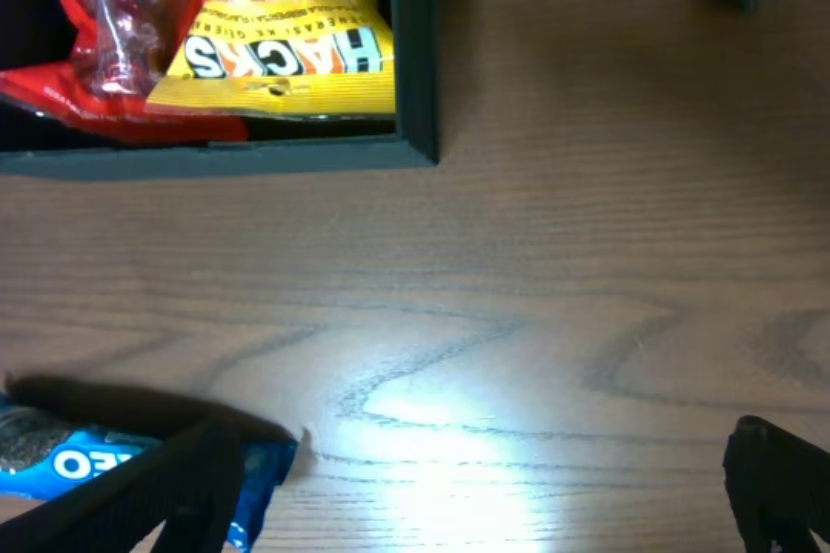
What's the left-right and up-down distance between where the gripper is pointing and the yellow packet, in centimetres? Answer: Left: 8.8 cm, then up: 6.7 cm
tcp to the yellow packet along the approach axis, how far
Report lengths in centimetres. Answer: Roughly 16.1 cm
